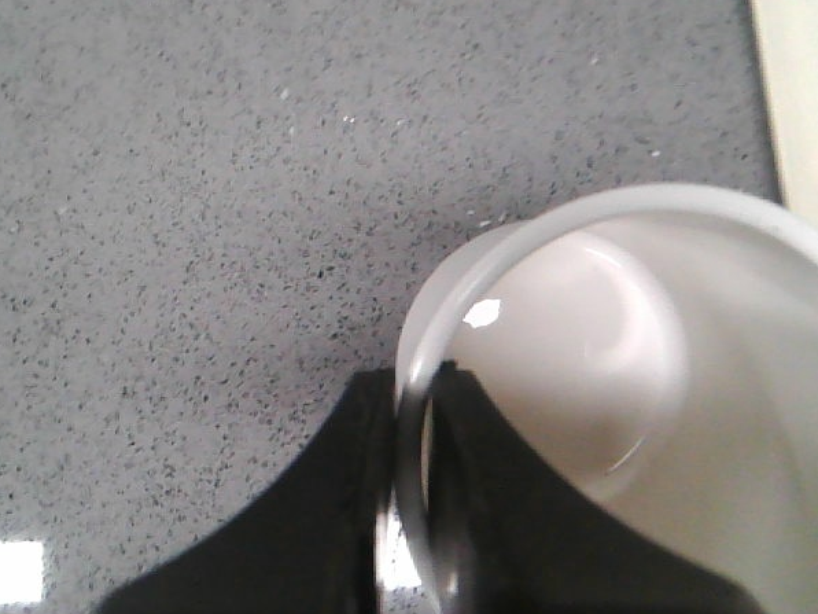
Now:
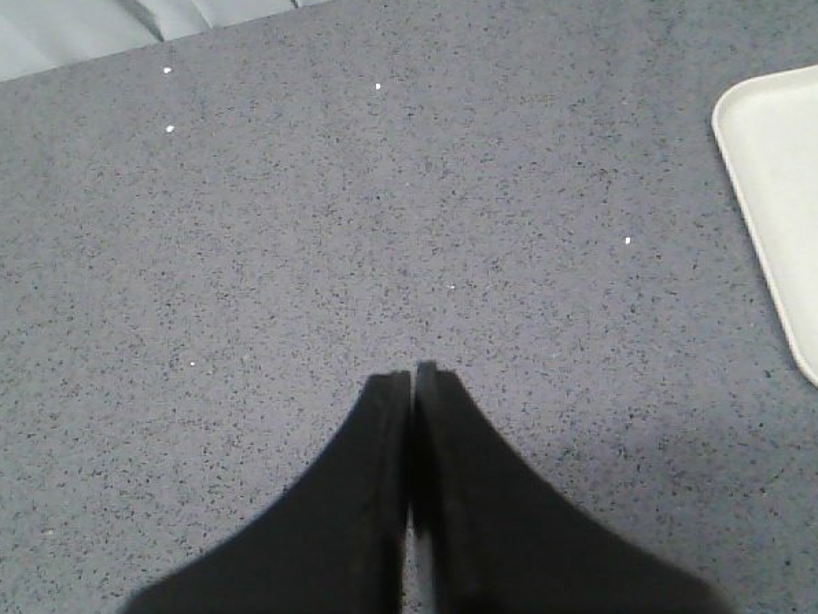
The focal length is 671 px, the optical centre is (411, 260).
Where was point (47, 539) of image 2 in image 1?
out of view
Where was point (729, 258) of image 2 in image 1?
[722, 97]
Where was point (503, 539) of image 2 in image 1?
on the gripper
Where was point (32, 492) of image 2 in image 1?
out of view
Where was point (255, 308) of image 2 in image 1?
[70, 139]
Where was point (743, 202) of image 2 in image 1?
[755, 17]
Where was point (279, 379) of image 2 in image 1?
[110, 244]
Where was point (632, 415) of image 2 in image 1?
hidden
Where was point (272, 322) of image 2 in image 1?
[95, 160]
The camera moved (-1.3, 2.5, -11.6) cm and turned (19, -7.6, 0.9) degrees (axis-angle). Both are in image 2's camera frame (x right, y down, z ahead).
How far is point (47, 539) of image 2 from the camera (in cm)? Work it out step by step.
In image 1: out of view, so can't triangulate
Depth ≈ 42.4 cm
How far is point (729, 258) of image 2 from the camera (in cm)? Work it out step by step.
In image 1: (722, 97)
Lens distortion: small
Without the rotation = (722, 97) rotated by (-19, 7.6, -0.9) degrees = (827, 314)
Disparity in x = 827 − 729 = 98 px
Pixels from centre = 827 − 411 = 416 px
Depth = (focal length × move right − pixels from centre × move ahead) / disparity = (671 × (-1.3) − 416 × (-11.6)) / 98 = (-872.3 − (-4825.6)) / 98 = 3953.3 / 98 = 40.3 cm
